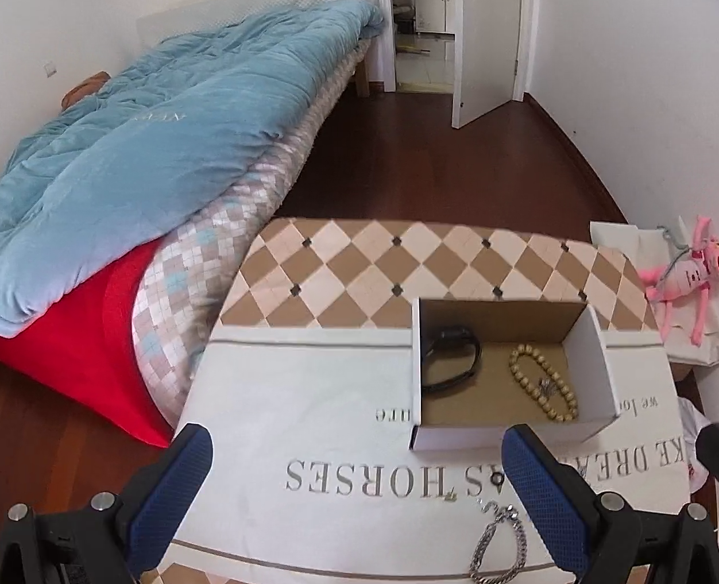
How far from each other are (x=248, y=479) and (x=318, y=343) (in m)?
0.161

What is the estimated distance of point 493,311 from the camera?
321 millimetres

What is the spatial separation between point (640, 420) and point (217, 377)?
47.8cm

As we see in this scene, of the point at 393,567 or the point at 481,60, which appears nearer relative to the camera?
the point at 393,567

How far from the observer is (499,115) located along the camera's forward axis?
1831 mm

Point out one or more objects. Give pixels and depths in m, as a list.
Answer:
- bed (134, 175): 0.395 m

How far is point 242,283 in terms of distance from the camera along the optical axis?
1.453 ft

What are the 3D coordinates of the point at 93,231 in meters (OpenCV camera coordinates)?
(-0.344, -0.088, 0.358)

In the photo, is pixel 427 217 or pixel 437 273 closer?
pixel 437 273

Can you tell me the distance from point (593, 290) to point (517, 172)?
120.8cm

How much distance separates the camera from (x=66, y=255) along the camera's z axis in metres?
0.338

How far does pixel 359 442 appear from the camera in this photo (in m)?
0.305

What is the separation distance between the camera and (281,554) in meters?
0.238

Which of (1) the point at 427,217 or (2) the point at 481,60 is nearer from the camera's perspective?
(1) the point at 427,217

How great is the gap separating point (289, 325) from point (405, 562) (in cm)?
27.7

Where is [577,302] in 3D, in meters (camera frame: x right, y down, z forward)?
(0.215, 0.006, 0.300)

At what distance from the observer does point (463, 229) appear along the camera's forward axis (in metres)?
0.479

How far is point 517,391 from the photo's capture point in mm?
321
